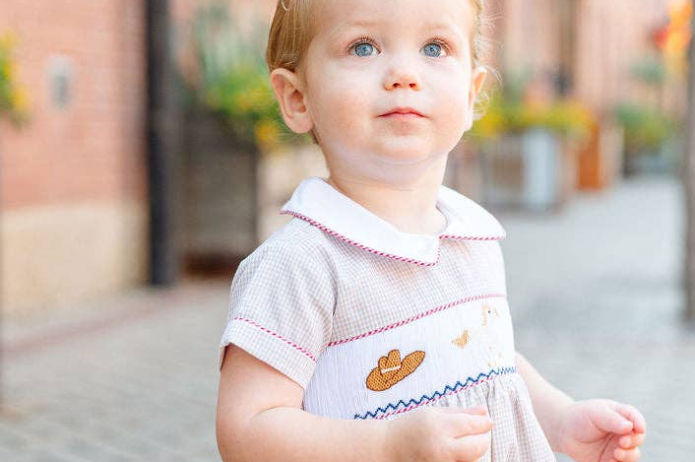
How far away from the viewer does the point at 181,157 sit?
873 cm

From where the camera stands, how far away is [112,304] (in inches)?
297

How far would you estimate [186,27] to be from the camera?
8.74 m

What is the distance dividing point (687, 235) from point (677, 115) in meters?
28.8

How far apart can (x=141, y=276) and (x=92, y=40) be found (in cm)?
180

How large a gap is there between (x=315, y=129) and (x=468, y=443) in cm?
52

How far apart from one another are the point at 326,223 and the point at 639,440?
0.55 m

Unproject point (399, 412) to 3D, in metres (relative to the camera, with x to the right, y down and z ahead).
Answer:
(0.07, 0.24, 1.48)

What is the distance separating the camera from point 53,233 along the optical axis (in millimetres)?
7278

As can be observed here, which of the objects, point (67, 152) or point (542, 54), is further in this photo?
point (542, 54)

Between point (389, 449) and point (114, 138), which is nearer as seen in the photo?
point (389, 449)

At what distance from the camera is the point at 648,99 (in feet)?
115

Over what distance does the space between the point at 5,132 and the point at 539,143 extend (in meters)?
10.6

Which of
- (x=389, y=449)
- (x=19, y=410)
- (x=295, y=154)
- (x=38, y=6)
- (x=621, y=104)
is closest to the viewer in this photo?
(x=389, y=449)

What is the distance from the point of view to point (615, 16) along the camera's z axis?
29517 mm

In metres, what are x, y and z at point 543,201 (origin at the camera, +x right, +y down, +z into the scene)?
(2.90, -0.44, 16.28)

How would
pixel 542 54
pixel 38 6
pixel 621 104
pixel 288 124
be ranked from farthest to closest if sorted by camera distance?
1. pixel 621 104
2. pixel 542 54
3. pixel 38 6
4. pixel 288 124

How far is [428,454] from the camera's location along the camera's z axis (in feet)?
4.23

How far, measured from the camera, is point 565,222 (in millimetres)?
15270

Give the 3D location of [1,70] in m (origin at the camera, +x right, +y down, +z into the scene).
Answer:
(-1.40, -0.65, 4.45)

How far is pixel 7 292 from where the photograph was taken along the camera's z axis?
6.74 m

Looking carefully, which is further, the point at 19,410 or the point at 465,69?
the point at 19,410

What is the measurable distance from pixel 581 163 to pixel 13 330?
1915cm
